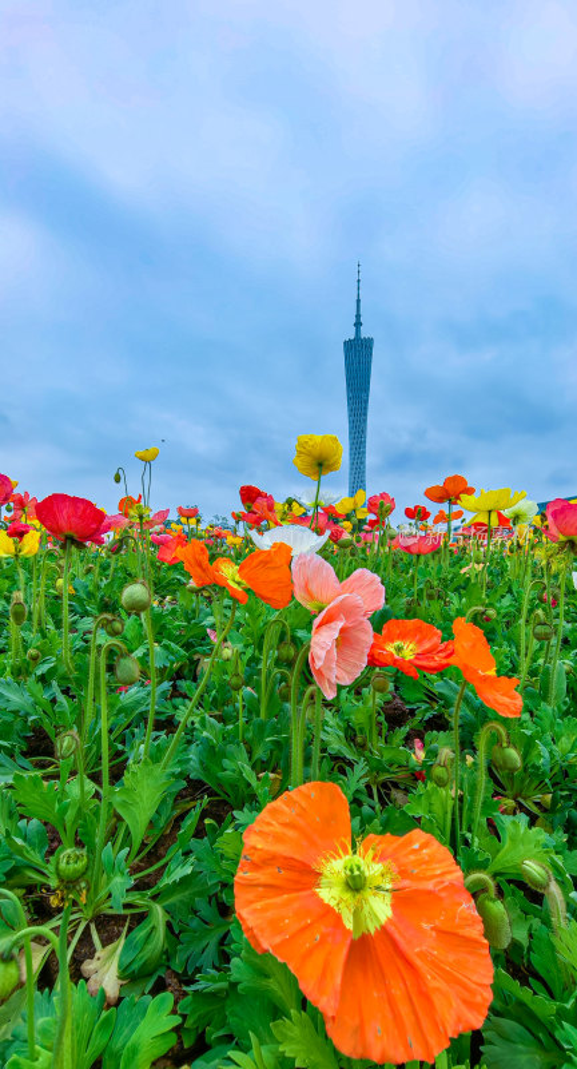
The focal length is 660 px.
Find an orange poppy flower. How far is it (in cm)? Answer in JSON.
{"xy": [243, 573], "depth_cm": 38.3}
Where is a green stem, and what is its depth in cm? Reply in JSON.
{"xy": [457, 766], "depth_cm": 40.9}
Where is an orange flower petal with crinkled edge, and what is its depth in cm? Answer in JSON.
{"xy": [293, 887], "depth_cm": 24.1}
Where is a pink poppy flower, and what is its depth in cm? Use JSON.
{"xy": [339, 643], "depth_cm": 33.9}
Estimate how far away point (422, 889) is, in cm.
24.2
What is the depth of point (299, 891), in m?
0.24
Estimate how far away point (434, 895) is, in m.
0.24
